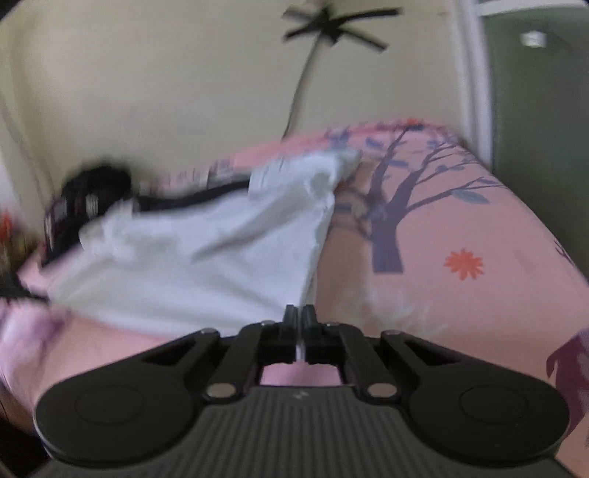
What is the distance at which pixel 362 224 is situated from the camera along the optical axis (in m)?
0.252

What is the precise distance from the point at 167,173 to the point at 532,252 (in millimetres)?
715

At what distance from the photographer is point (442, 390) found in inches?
2.01

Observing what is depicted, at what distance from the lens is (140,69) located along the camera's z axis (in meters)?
0.445

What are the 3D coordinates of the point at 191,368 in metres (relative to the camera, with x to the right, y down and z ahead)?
(-0.029, 0.033, 0.062)

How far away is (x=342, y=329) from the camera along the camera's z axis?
0.091m

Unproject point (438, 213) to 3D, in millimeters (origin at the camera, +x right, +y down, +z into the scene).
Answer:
(130, -30, 237)

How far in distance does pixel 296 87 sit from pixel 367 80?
139mm

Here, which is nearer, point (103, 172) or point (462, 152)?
point (462, 152)

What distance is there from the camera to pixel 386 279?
0.191 meters

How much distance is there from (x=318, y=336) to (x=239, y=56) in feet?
1.784

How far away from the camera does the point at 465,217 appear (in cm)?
22.2

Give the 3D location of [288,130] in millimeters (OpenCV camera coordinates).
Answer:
(-30, -234, 525)

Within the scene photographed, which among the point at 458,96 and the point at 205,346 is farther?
the point at 458,96

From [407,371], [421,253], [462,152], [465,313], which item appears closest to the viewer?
[407,371]

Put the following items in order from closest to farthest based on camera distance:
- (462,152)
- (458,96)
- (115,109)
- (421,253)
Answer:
(421,253)
(462,152)
(458,96)
(115,109)

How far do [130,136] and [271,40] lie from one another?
0.415 metres

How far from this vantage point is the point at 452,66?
391 mm

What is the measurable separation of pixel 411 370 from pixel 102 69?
79.7 cm

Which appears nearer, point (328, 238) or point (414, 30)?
point (328, 238)

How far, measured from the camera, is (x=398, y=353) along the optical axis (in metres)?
0.070

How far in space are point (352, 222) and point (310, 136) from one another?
0.329m

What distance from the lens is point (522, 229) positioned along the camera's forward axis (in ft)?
0.614
